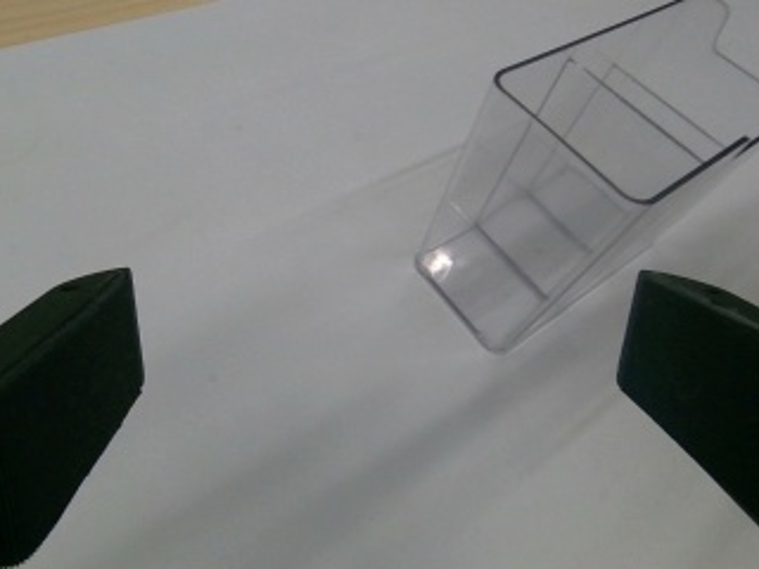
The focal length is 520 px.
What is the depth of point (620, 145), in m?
0.183
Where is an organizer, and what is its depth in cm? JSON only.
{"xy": [627, 114], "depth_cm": 17.8}
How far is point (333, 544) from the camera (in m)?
0.177
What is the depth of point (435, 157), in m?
0.281
